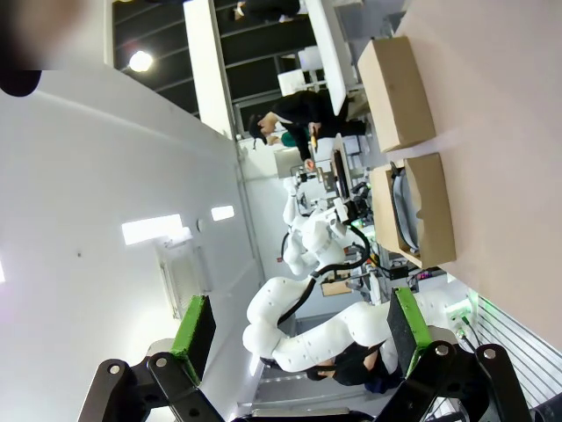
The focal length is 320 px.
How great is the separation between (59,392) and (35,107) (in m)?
1.678

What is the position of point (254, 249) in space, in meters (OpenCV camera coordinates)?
(-0.520, 0.618, 6.184)

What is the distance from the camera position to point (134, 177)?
2.589 meters

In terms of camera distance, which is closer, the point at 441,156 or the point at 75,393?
the point at 441,156

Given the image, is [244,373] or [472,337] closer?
[472,337]

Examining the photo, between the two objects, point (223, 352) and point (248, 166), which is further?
point (248, 166)

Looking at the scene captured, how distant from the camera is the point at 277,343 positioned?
0.991 metres

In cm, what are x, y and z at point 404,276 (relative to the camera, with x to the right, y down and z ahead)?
(97.8, 46.8, 238.6)

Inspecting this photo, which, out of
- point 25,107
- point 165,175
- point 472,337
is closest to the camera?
point 472,337

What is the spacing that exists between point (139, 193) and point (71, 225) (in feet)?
3.041

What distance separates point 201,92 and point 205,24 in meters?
1.446

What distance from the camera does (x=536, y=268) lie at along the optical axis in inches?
13.20

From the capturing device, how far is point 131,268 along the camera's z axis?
2298mm

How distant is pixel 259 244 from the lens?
6288 mm

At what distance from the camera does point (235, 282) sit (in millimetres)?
4710

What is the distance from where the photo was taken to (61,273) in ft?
5.142

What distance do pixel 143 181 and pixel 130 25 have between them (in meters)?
4.723

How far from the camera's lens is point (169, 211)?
3.144 m

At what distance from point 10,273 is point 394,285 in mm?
2691

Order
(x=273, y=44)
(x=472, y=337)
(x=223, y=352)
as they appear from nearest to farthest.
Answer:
(x=472, y=337) → (x=223, y=352) → (x=273, y=44)

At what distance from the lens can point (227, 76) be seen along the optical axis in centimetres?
572.9

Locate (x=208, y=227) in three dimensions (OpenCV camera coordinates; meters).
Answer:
(-0.938, 0.128, 4.075)

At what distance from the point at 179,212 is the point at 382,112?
2994 millimetres
